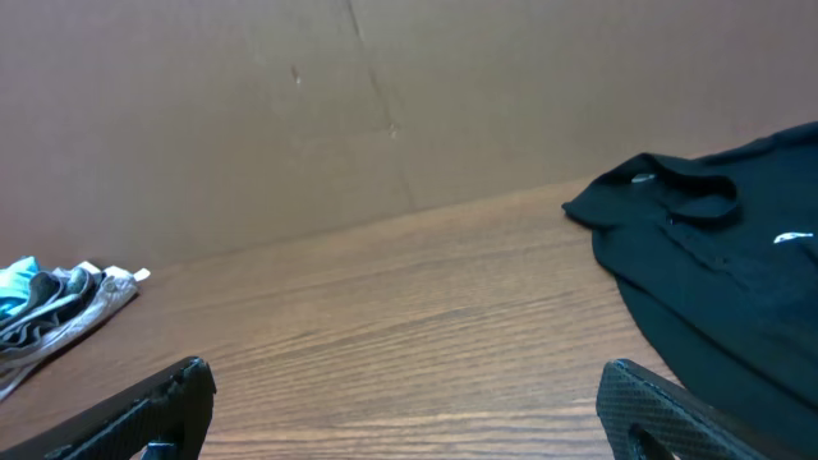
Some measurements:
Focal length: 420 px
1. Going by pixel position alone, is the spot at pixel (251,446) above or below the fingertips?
In the image, the spot at pixel (251,446) is below the fingertips.
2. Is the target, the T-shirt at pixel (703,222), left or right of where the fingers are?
Right, as far as I can tell.
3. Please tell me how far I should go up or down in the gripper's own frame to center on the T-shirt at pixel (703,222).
Move the gripper 8.2cm down.
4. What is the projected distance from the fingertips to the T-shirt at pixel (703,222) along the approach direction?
27.7cm ahead.
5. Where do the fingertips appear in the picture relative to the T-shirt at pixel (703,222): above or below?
The fingertips appear below the T-shirt at pixel (703,222) in the picture.
